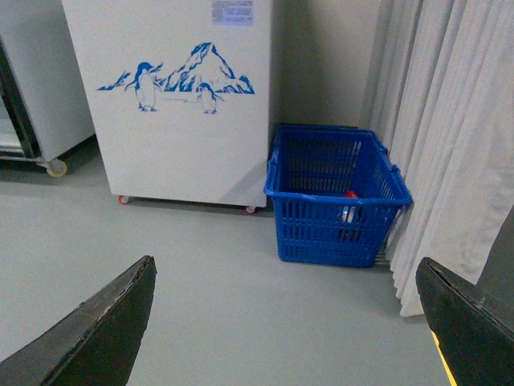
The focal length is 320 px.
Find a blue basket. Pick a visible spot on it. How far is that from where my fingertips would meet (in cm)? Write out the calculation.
Where the fingertips would meet: at (282, 268), depth ≈ 10.0 cm
Blue basket: at (306, 232), depth ≈ 82.0 cm
Forward = object depth - fingertip depth = 82.0 - 10.0 = 72.0 cm
Right of the fingertips ≈ 11.8 cm
Down from the fingertips ≈ 6.9 cm
Total distance = sqrt(forward^2 + right^2 + down^2) = sqrt(72.0^2 + 11.8^2 + 6.9^2) = 73.3 cm
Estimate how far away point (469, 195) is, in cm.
54.3
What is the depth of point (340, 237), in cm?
81.8
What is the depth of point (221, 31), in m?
0.738
